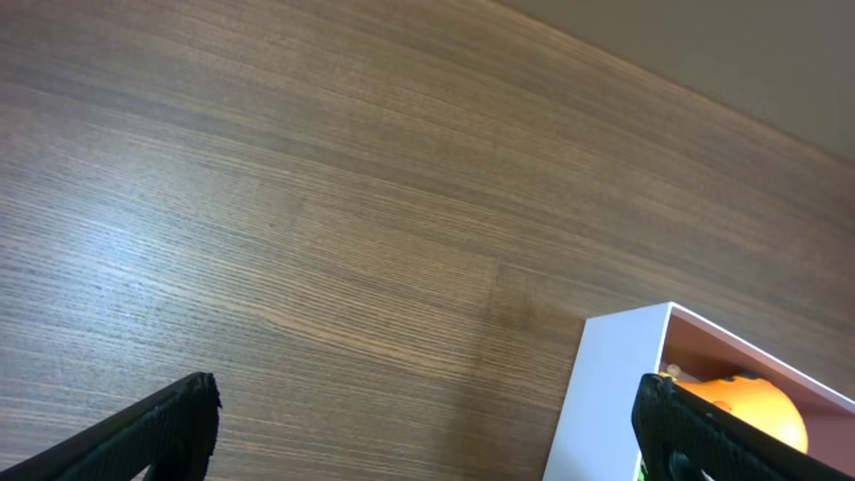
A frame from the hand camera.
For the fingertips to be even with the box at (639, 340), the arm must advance 6.5 inches.
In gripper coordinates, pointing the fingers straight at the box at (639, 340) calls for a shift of 5.6 inches to the right and 4.6 inches down.
